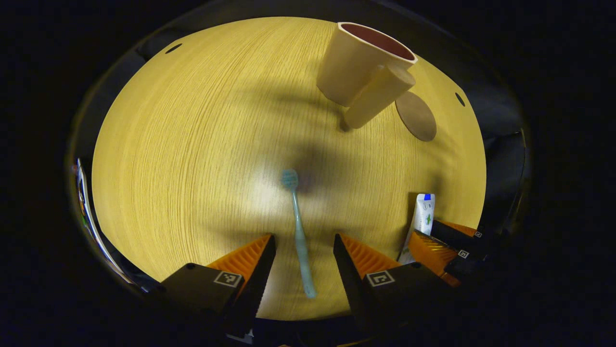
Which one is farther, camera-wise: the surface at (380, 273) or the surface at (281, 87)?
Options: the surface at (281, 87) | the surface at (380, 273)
the surface at (281, 87)
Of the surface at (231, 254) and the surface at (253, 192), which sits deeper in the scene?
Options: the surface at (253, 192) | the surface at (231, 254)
the surface at (253, 192)
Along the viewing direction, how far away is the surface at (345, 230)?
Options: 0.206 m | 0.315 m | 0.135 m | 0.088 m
0.135 m
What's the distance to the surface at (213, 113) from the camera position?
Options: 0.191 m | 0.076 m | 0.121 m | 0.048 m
0.121 m
